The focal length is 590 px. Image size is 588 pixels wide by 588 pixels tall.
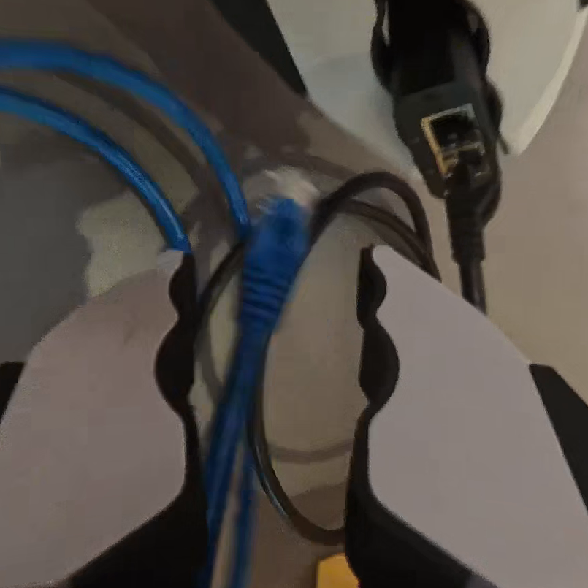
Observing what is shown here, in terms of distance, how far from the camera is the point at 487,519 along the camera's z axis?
0.227 feet

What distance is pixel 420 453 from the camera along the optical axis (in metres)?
0.077

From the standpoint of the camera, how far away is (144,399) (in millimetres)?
85

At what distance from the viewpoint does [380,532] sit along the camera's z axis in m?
0.069

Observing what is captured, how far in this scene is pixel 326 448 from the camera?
10.21 inches

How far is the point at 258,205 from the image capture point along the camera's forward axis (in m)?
0.225

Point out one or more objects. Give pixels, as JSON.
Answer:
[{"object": "blue cord", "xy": [264, 267]}]
